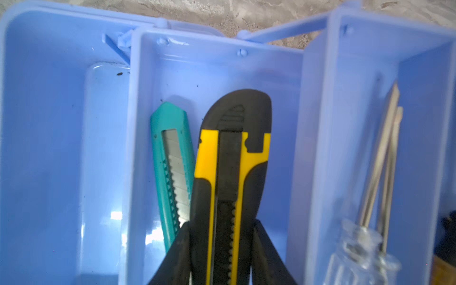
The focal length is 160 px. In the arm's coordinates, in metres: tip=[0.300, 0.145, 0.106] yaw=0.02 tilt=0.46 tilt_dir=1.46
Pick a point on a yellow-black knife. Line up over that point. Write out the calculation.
Yellow-black knife: pixel (229, 160)
Going straight down, the gripper lands at: (215, 230)
Error right in the picture ≈ 0.006 m
Error up in the picture ≈ 0.041 m
Picture right, in the arm's axes = (cos(yaw), sin(yaw)) = (cos(0.02), sin(0.02)) = (1.000, 0.020)
Picture up, in the arm's axes = (-sin(yaw), cos(yaw)) = (-0.020, 1.000)
Move = error right × picture right + error up × picture up = 0.006 × (1.000, 0.020) + 0.041 × (-0.020, 1.000) = (0.005, 0.041) m
New position = tip + move = (0.300, 0.145) + (0.005, 0.041) = (0.305, 0.186) m
Length of the move = √(0.005² + 0.041²) = 0.041 m
Lined up before moving (within 0.02 m)? 0.041 ≥ 0.02, so no
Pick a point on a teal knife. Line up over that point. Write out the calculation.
Teal knife: pixel (170, 152)
Going straight down, the gripper lands at: (215, 230)
Error right in the picture ≈ -0.028 m
Error up in the picture ≈ 0.043 m
Picture right, in the arm's axes = (cos(yaw), sin(yaw)) = (cos(0.02), sin(0.02)) = (1.000, 0.020)
Picture up, in the arm's axes = (-sin(yaw), cos(yaw)) = (-0.020, 1.000)
Move = error right × picture right + error up × picture up = -0.028 × (1.000, 0.020) + 0.043 × (-0.020, 1.000) = (-0.029, 0.042) m
New position = tip + move = (0.300, 0.145) + (-0.029, 0.042) = (0.271, 0.187) m
Length of the move = √((-0.029)² + 0.042²) = 0.051 m
Lined up before moving (within 0.02 m)? 0.051 ≥ 0.02, so no
